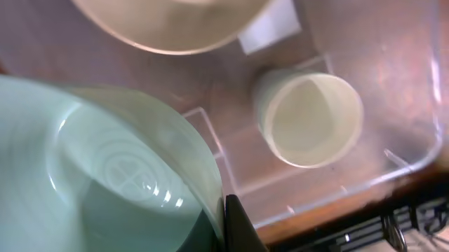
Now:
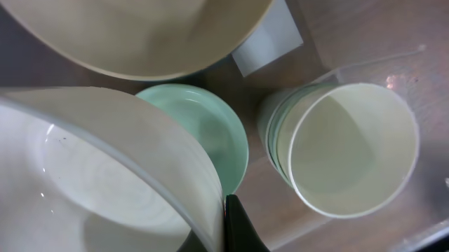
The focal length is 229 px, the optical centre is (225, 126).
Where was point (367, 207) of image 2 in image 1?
[322, 163]
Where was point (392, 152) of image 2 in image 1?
[347, 126]
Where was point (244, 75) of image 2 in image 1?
[247, 53]
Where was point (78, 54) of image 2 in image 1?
[113, 27]
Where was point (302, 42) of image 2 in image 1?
[299, 28]
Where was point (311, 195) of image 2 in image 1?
[284, 152]
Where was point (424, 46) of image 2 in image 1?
[405, 41]
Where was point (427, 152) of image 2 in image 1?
[393, 132]
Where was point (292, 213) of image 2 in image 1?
[275, 171]
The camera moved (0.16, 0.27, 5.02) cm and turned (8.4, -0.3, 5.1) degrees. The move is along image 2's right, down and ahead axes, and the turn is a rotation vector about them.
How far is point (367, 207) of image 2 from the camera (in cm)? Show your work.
In image 1: (322, 163)
Lens distortion: small
Without the rotation = (322, 163) rotated by (-8.4, 0.3, -5.1) degrees = (331, 189)
Parallax in x = 331 − 367 = -36 px
Pixels from centre = 331 − 225 = 106 px
Depth = (focal length × move right − pixels from centre × move ahead) / parallax = (229 × 0.16 − 106 × 5.02) / (-36) = (36.64 − 532.12) / (-36) = -495.48 / (-36) = 13.8 cm
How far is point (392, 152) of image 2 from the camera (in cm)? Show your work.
In image 1: (347, 126)
Lens distortion: small
Without the rotation = (347, 126) rotated by (-8.4, 0.3, -5.1) degrees = (350, 149)
Parallax in x = 350 − 392 = -42 px
Pixels from centre = 350 − 225 = 125 px
Depth = (focal length × move right − pixels from centre × move ahead) / parallax = (229 × 0.16 − 125 × 5.02) / (-42) = (36.64 − 627.5) / (-42) = -590.86 / (-42) = 14.1 cm
